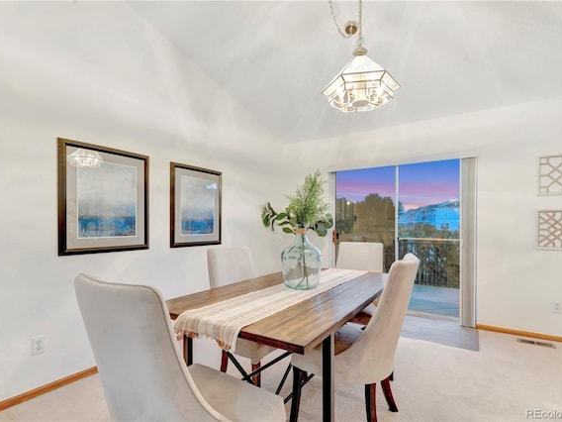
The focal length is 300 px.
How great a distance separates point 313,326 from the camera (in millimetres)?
1230

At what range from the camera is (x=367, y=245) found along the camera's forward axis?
295cm

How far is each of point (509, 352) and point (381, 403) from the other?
162 centimetres

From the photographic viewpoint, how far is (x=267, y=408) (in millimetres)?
1154

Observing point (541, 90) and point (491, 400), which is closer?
point (491, 400)

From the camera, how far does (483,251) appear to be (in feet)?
11.0

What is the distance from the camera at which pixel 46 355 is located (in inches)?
80.1

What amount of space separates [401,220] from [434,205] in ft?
1.43

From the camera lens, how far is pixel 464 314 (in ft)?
11.2

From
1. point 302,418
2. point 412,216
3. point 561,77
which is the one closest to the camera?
point 302,418

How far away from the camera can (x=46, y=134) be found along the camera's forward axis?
2.05m

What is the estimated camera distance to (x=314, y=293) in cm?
179

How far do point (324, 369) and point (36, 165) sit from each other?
7.36 ft

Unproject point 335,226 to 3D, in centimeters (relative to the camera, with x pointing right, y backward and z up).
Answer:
(81, -443, -23)

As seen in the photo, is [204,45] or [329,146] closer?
[204,45]

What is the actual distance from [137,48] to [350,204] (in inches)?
127

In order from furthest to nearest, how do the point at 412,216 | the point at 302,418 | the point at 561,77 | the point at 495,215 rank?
the point at 412,216, the point at 495,215, the point at 561,77, the point at 302,418

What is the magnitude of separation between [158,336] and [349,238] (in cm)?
376

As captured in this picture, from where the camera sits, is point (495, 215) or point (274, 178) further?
point (274, 178)

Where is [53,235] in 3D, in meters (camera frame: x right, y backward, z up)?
(-1.64, -2.08, -0.17)

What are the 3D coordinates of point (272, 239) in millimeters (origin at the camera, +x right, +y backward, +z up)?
(-132, -4459, -424)

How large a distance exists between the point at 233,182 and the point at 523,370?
10.9 ft

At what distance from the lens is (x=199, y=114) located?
10.7ft
